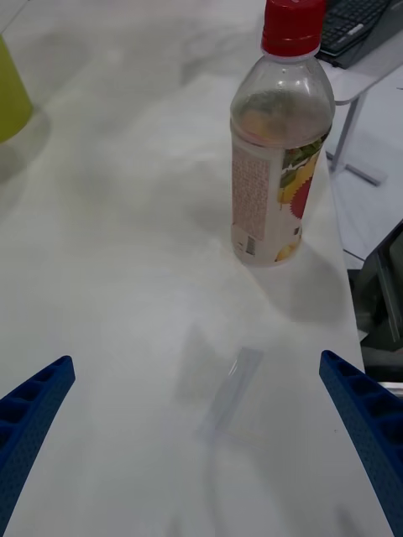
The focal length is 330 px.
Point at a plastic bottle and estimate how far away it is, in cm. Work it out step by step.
Location: (277, 159)
Edges: (231, 133), (329, 133)
Size in pixels = 329 − 231 = 98 px
Real size ≈ 6.2 cm
Depth = focal length × real size / size in pixels = 330 × 6.2 / 98 = 20.9 cm
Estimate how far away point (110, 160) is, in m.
0.429
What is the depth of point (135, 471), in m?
0.241
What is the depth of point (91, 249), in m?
0.355
